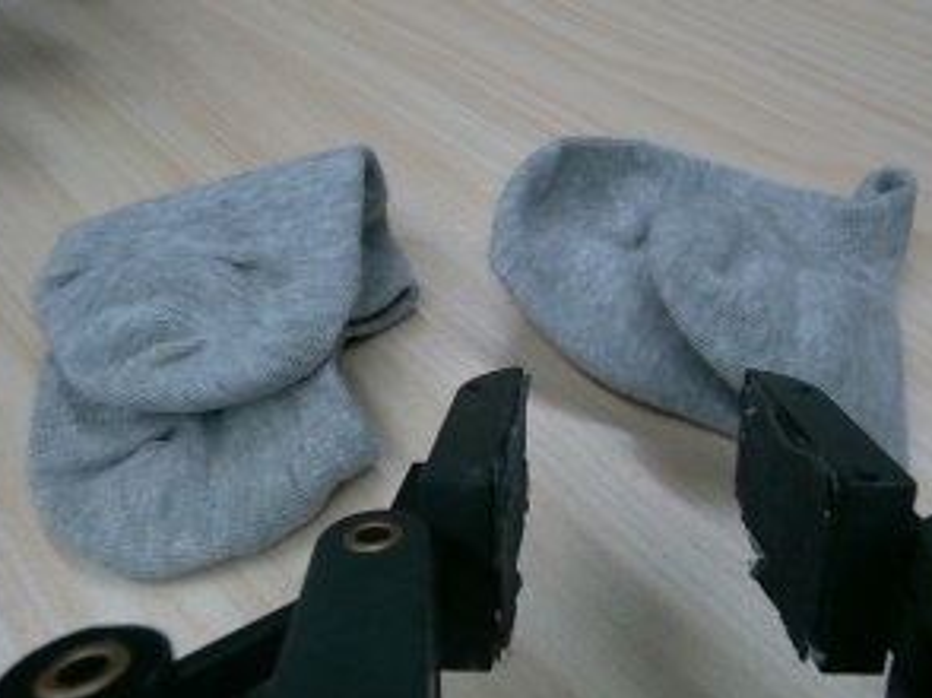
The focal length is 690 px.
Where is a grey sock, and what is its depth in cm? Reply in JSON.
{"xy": [692, 274], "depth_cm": 13.2}
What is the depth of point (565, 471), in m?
0.15
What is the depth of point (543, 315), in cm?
15.1
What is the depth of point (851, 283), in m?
0.15
